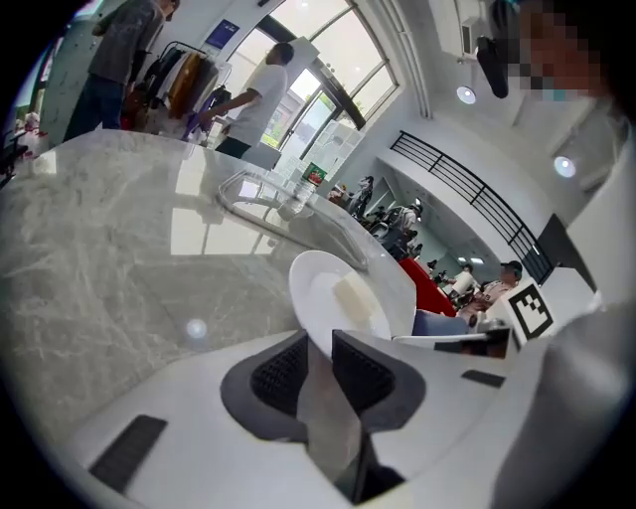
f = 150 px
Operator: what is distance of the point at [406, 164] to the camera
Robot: Looks like 360.9 cm.
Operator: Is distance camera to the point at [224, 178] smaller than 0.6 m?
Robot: Yes
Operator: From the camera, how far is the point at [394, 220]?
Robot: Close to 248.8 cm.
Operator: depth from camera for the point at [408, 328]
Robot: That's 28.5 cm.
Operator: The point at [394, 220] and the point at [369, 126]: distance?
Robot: About 293.6 cm, straight-line.
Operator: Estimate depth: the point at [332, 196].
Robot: The depth is 364.4 cm.
